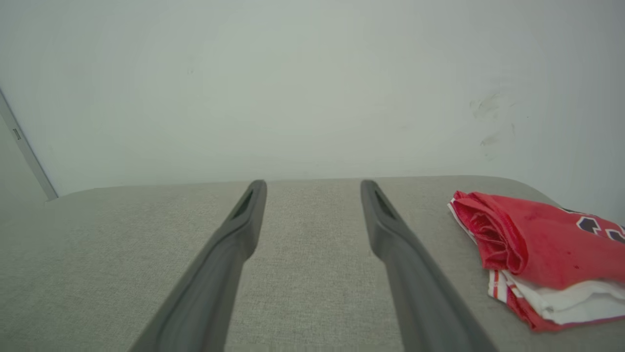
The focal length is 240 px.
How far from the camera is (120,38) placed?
614 mm

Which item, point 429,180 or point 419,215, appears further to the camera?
point 429,180

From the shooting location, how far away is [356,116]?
1.996ft

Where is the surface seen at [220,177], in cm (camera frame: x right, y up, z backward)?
(-27.9, -1.6, -73.8)

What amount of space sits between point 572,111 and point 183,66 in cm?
96.5

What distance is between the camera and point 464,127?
57.9cm

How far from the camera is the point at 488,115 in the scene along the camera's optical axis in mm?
558

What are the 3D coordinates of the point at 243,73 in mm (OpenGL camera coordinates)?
(-171, 251, -605)

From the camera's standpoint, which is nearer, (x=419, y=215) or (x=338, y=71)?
(x=419, y=215)

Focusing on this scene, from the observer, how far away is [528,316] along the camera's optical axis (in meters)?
0.20

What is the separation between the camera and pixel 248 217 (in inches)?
3.23

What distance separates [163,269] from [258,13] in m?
0.55

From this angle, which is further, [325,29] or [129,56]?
[129,56]

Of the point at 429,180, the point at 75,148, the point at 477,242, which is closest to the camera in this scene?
the point at 477,242

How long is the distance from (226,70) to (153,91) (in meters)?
0.23

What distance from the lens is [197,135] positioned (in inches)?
27.28

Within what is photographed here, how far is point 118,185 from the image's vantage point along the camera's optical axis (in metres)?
0.82

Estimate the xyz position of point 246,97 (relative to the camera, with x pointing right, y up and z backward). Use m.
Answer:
(-0.170, 0.198, -0.629)

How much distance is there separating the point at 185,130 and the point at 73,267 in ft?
1.51

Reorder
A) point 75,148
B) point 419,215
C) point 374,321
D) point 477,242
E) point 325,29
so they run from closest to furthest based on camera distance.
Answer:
point 374,321
point 477,242
point 419,215
point 325,29
point 75,148

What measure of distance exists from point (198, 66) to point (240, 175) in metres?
0.32

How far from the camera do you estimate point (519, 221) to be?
256 mm

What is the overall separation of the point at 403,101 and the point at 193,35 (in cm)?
54.4
